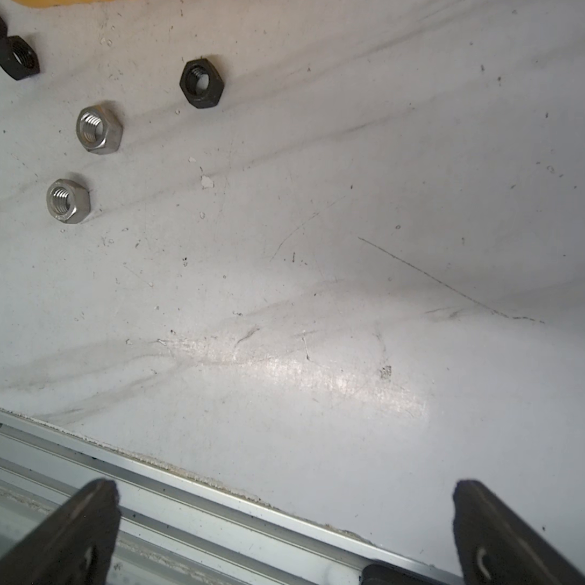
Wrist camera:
Up or down from the gripper's aim in the wrist cam: how far to the silver-grey nut at x=68, y=198? Give it in mm. Roughly is fine.
Answer: 34 up
how far to strafe and how far to raise or lower to aim at the small black hexagonal metal nut at x=17, y=57
Give it in mm. Roughly is fine.
Answer: 172 to the left, 111 up
Should you shift left or right to be lined up with the silver-grey nut at x=68, y=198?
Answer: left
How far in front of the end effector tip, along its axis, is the small black hexagonal metal nut at x=17, y=57? Give it in mm. Roughly is fine. Just the number.
Answer: 203
How far into the scene is the silver-grey nut at x=68, y=198, counting from the camera? Give it in mm. Roughly is fine. Just the number.
Answer: 242
